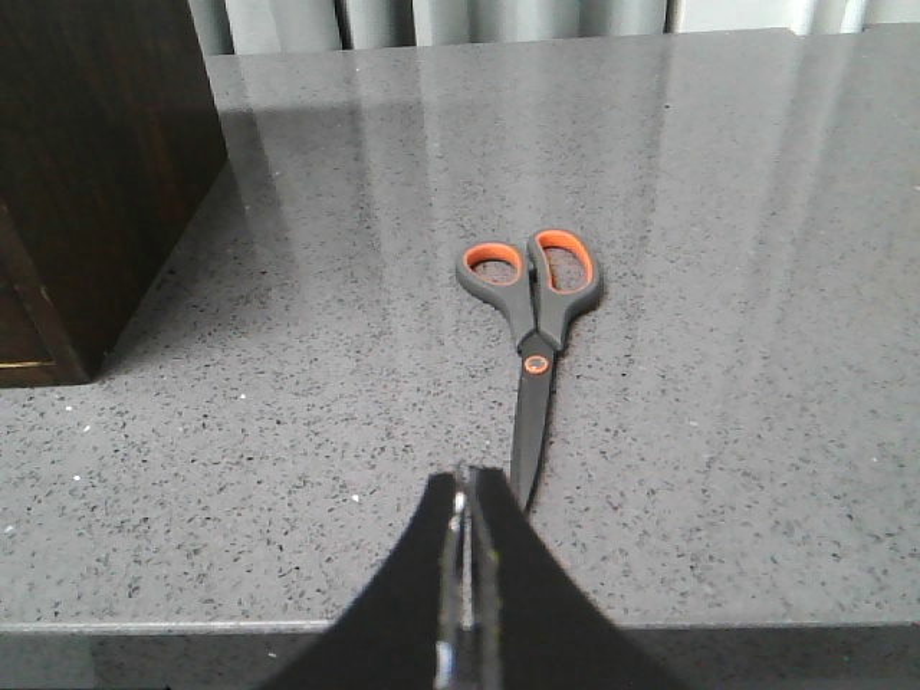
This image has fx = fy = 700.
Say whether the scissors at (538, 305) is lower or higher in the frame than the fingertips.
higher
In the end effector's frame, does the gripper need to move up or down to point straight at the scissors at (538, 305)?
down
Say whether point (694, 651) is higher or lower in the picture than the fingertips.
lower
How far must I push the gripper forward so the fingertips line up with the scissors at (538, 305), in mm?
246
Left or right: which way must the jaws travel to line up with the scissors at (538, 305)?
right
